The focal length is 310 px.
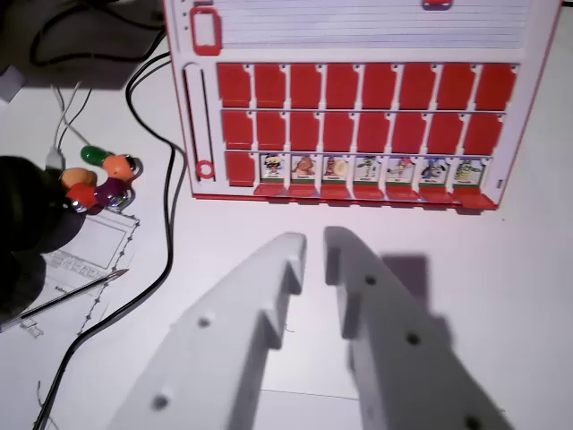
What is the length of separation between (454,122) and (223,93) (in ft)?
0.68

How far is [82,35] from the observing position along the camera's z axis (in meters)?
0.42

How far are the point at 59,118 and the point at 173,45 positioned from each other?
21.9 cm

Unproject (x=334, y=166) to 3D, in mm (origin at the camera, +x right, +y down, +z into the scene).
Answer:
(46, -37, 303)

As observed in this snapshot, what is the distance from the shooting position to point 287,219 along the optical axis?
1.053ft

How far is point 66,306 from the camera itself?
12.01 inches

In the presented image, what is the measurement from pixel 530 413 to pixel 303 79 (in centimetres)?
33.8

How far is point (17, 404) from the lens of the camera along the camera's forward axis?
0.28 metres

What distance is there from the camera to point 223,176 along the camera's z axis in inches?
12.33

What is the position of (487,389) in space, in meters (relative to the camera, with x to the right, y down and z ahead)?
(0.167, 0.156, 0.259)

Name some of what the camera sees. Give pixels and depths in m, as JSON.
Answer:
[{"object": "pen", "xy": [70, 294], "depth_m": 0.309}, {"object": "white tabletop", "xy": [528, 269], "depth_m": 0.290}, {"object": "face card", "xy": [273, 167], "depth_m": 0.308}, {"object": "red-and-white game board", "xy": [358, 116], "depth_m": 0.278}]

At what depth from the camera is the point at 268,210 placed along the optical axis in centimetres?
32.5

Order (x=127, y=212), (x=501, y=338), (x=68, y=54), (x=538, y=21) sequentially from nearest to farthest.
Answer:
1. (x=538, y=21)
2. (x=501, y=338)
3. (x=127, y=212)
4. (x=68, y=54)

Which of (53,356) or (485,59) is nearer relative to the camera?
(485,59)

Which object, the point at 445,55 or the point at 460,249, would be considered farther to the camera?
the point at 460,249

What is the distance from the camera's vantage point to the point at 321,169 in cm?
30.5

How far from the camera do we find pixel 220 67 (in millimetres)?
267

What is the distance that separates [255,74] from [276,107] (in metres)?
0.03
